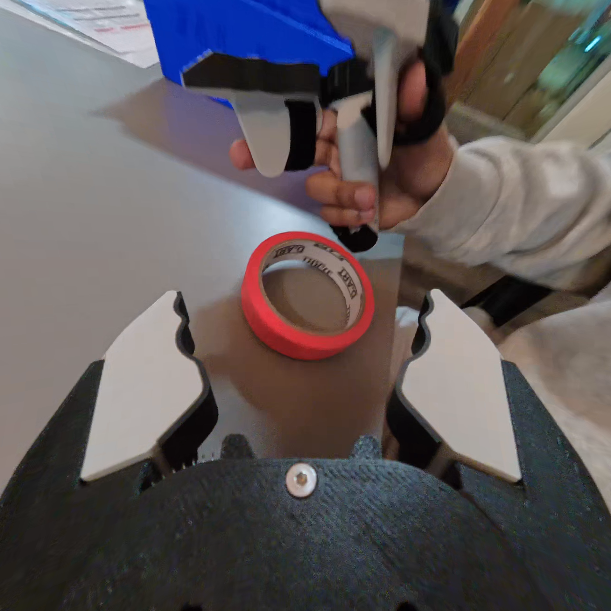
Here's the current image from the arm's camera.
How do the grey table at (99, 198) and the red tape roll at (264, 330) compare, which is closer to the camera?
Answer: the red tape roll
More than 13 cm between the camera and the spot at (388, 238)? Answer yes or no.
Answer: yes
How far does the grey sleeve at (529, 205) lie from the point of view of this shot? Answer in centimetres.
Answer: 22.4 cm
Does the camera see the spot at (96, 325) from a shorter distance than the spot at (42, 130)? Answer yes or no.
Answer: yes
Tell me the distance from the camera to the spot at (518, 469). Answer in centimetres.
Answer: 5.5 cm
